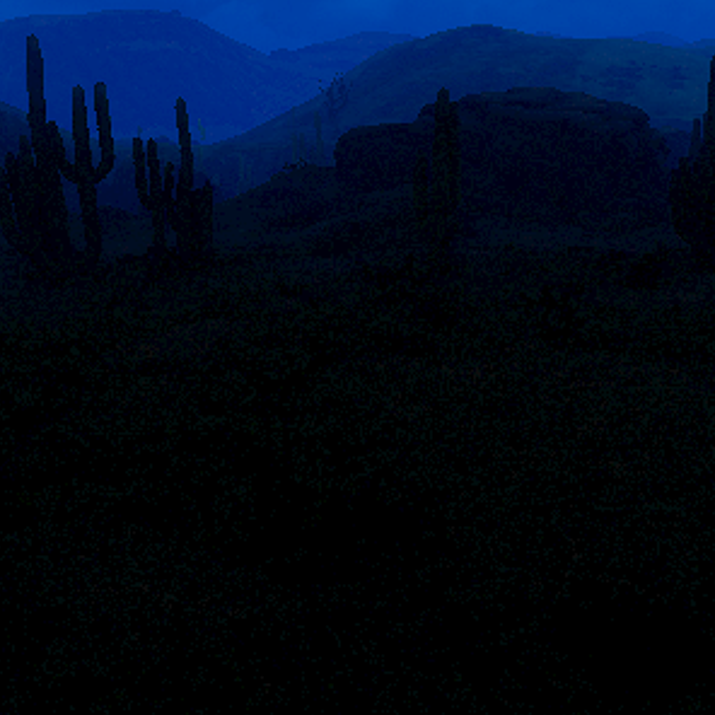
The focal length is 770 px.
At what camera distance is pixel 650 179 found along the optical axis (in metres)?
27.1

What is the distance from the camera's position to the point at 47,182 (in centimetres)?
1747

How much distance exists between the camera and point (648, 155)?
89.6ft

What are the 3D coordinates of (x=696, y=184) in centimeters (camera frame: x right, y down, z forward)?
(619, -322, 1473)

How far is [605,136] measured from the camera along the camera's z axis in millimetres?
25825

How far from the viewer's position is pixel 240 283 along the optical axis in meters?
14.2

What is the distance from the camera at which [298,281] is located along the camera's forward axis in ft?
46.7

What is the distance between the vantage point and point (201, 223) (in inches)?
666

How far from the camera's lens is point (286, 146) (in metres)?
67.3

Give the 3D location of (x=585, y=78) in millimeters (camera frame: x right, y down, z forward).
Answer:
(22967, -28497, 79023)

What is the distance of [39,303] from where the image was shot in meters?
13.7

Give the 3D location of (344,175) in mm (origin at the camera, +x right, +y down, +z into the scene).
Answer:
(-550, -6738, 28063)
